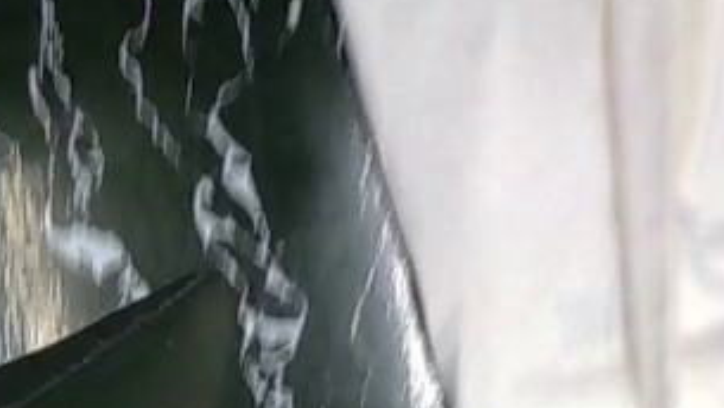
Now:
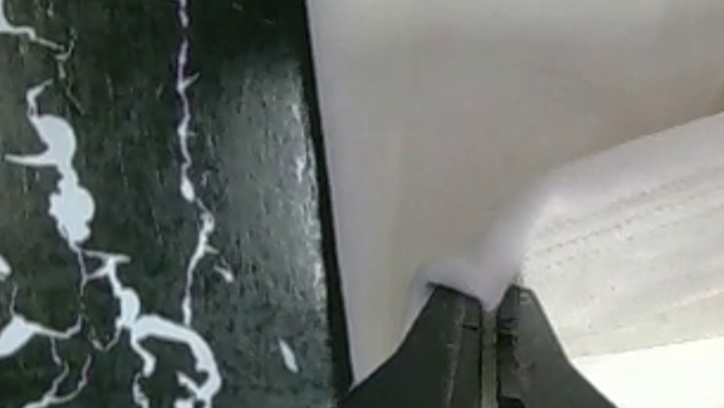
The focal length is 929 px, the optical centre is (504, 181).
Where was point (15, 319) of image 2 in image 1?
out of view
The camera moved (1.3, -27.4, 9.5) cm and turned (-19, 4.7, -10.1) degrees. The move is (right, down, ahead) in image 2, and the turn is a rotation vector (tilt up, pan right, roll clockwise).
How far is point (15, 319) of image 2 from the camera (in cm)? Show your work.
Match in image 1: out of view, so can't triangulate
Depth ≈ 19.6 cm
